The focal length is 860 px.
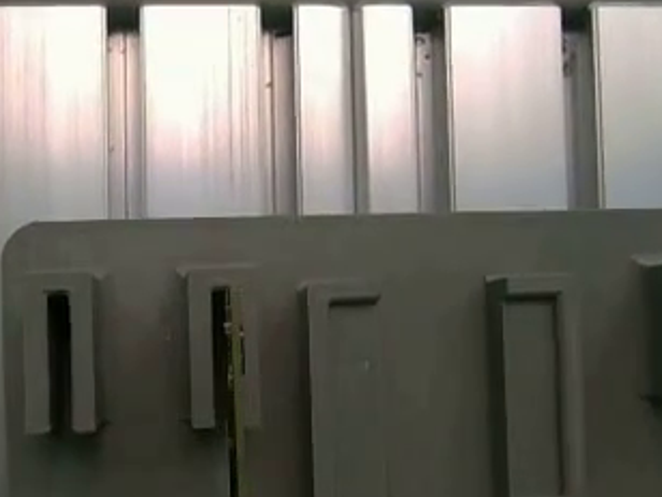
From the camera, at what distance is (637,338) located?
0.753 ft

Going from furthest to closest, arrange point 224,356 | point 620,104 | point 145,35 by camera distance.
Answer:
1. point 620,104
2. point 145,35
3. point 224,356

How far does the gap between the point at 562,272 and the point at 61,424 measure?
130 mm

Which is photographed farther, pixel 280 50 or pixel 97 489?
pixel 280 50

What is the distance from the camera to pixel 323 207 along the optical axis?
223 millimetres

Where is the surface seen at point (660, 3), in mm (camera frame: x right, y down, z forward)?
(87, -65, 250)

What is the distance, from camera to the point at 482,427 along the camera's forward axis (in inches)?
8.59

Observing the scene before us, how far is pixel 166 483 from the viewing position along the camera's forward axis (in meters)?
0.201

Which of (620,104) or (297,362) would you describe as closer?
(297,362)

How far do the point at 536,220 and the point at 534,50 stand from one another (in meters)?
0.047

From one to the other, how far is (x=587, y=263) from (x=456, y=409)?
0.166ft

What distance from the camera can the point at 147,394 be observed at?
20.3 centimetres

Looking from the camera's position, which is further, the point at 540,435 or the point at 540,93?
the point at 540,93

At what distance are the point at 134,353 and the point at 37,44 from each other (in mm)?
84

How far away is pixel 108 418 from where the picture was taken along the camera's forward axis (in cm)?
19.9

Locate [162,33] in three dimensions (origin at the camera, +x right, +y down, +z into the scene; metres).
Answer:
(-0.044, -0.056, 0.221)

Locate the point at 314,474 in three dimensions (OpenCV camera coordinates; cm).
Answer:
(-0.4, 5.3, 19.9)

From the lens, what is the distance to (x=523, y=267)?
226 mm

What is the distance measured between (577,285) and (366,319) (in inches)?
2.05

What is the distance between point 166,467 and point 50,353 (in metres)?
0.042

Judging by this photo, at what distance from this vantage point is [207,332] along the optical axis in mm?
195

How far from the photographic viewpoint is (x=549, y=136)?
238mm

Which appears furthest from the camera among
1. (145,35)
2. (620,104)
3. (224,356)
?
(620,104)
